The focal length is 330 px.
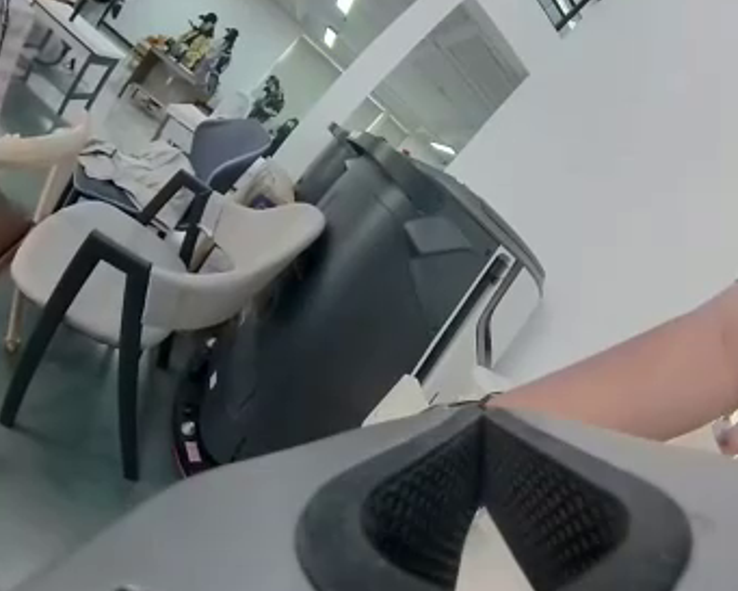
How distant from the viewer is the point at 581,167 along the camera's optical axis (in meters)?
1.193

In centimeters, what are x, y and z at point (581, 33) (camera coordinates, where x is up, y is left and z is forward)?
(211.1, -156.4, 171.1)

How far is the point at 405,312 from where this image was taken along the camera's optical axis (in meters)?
0.762

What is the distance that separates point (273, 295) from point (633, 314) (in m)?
1.009

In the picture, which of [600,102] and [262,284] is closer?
[262,284]

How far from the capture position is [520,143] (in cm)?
168.2

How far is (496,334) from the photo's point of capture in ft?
2.942

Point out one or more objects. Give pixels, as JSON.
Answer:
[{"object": "chairs", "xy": [152, 265]}]

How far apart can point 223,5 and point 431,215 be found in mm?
6735

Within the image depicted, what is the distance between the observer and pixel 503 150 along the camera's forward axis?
1.806 m

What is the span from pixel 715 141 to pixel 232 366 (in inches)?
68.09

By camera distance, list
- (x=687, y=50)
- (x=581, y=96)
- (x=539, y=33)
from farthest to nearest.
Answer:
(x=539, y=33), (x=581, y=96), (x=687, y=50)

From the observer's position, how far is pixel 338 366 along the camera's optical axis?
79.1cm

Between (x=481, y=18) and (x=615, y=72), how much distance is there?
1205 millimetres

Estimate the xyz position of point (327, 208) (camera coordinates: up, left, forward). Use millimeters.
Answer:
(215, 109, 831)

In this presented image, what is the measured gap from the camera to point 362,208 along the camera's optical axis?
72.7 cm

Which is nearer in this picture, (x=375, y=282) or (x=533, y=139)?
(x=375, y=282)

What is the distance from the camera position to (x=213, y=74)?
4.588 metres
